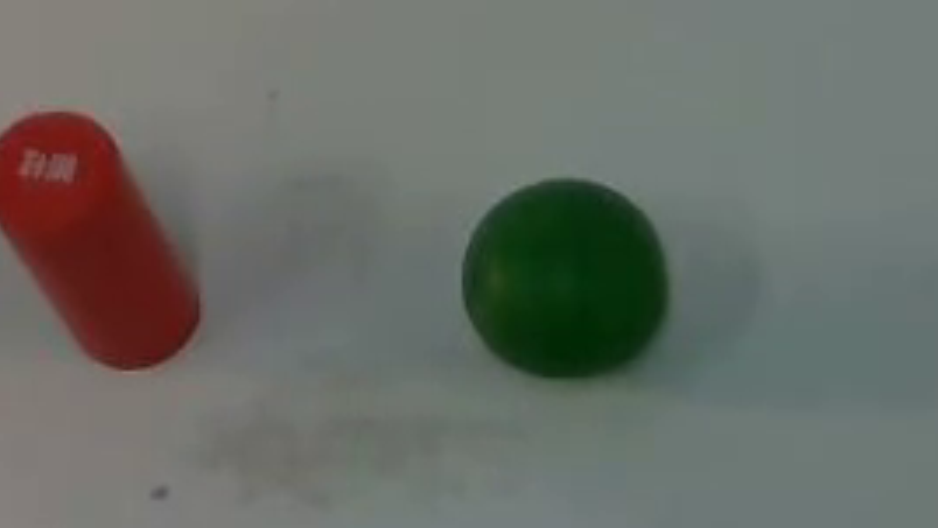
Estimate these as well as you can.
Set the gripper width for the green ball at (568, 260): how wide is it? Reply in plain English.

The green ball at (568, 260) is approximately 4.3 centimeters in width.

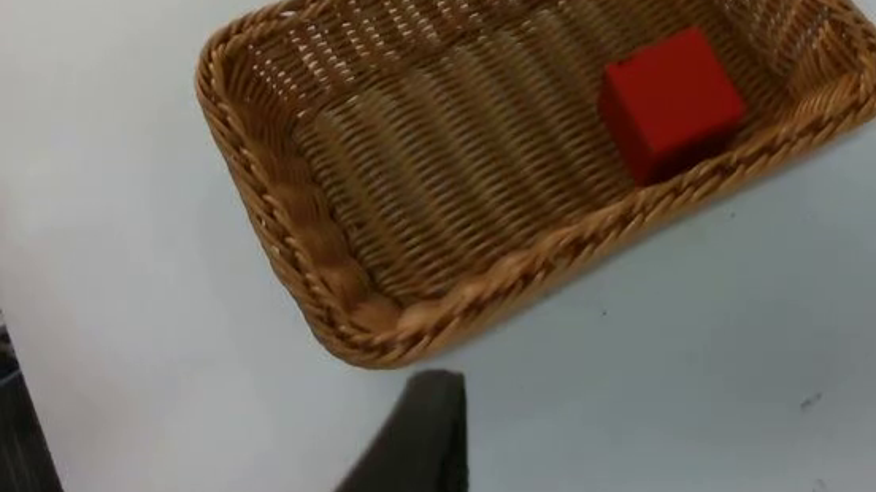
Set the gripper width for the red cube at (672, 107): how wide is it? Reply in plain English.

The red cube at (672, 107) is approximately 6.2 centimeters in width.

